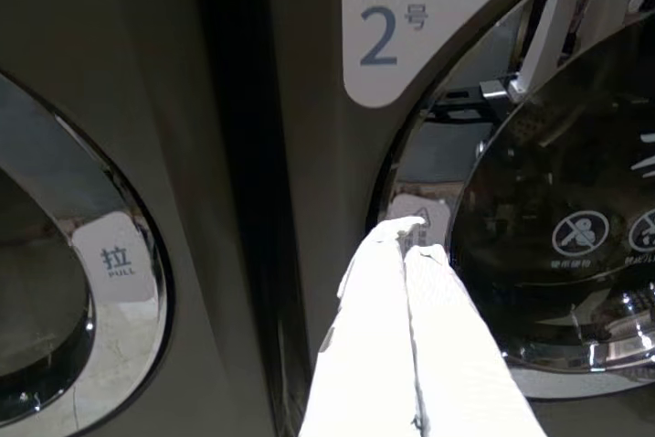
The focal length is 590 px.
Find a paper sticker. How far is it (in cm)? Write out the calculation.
Pixel: (110, 244)
Edge pixels: (88, 273), (148, 248)
Span in pixels = sqrt((148 - 88)^2 + (273 - 248)^2) = 65 px
True span: about 6.1 cm
Distance from the camera = focal length * true span / span in pixels = 590 * 6.1 / 65 = 55.4 cm
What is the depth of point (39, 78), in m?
0.41
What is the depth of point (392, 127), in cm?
46.6
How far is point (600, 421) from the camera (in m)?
0.81
